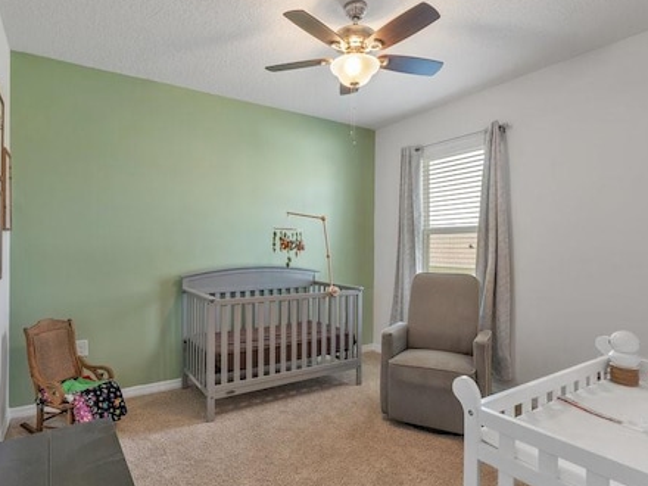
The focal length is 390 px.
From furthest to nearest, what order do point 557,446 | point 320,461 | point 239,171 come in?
1. point 239,171
2. point 320,461
3. point 557,446

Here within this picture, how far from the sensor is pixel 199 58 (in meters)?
2.69

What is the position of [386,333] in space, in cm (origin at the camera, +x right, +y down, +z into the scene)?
(44, 64, 281)

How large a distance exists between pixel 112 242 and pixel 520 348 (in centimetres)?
319

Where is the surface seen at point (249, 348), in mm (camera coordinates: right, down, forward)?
(-544, 762, 2824)

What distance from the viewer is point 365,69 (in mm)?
1996

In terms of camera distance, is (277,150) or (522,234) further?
(277,150)

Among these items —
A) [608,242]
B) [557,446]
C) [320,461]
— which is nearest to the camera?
[557,446]

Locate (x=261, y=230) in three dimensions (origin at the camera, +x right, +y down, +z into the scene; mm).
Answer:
(-592, -118, 3654)

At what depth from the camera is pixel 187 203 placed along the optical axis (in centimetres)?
326

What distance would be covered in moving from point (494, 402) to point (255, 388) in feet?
6.27

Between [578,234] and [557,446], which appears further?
[578,234]

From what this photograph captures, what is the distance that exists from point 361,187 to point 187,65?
220 centimetres

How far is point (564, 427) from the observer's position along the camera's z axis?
1.34m

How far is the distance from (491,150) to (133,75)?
9.38 ft

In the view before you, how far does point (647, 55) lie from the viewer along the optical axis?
2.41 metres

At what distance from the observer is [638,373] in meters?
1.72

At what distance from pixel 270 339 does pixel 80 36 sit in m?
2.37

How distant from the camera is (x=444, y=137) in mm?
3658

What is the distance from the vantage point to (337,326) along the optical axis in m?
3.34

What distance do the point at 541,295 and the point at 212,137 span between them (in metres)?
2.88

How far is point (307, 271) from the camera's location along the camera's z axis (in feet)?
12.8
